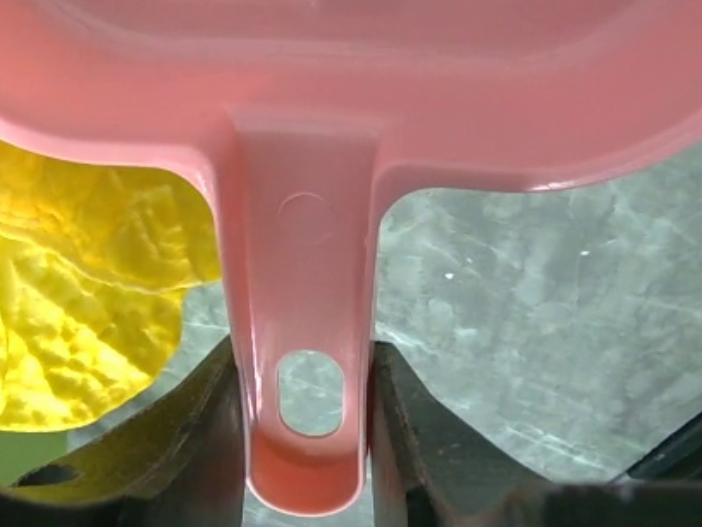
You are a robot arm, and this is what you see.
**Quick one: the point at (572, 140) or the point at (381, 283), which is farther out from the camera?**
The farther one is the point at (381, 283).

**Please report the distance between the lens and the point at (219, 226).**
Around 4.1 inches.

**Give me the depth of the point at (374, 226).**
It's 4.3 inches away.

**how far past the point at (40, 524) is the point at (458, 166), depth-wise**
by 2.3 inches

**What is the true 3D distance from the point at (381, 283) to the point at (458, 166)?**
I'd say 5.5 inches.

